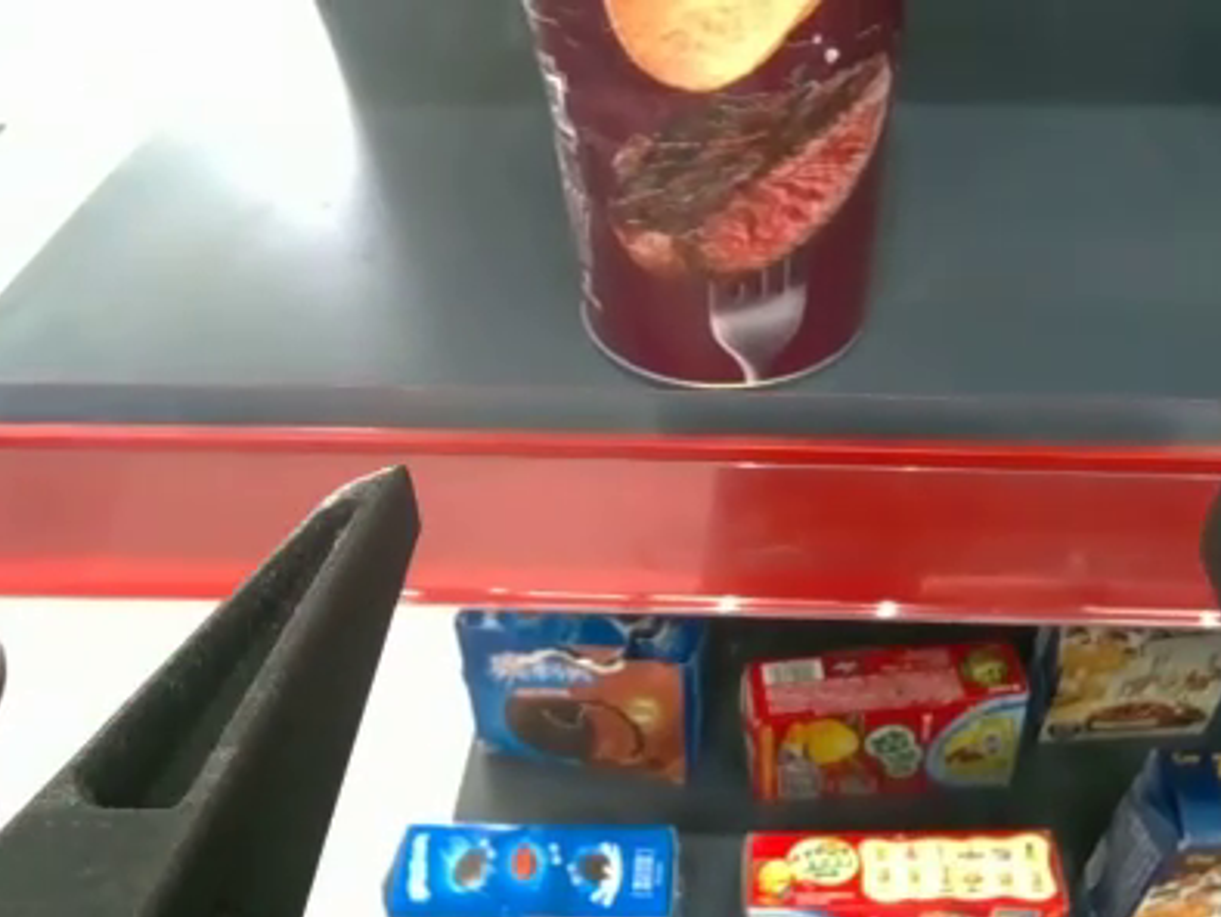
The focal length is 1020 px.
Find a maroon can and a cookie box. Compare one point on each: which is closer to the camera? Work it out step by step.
Maroon can: at (717, 94), depth: about 15.3 cm
Cookie box: at (875, 903), depth: about 42.4 cm
Depths: 15.3 < 42.4
Closer to the camera: maroon can
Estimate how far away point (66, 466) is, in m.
0.197
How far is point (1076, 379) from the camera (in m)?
0.191
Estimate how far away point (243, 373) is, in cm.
20.0
